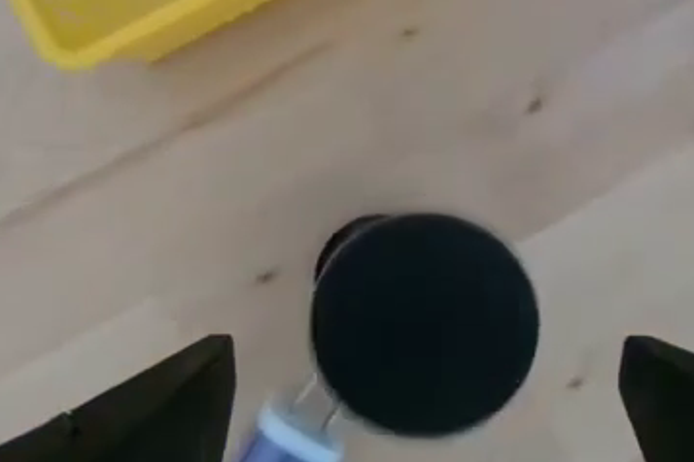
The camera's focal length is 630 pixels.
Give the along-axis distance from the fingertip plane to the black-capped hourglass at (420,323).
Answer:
9 mm.
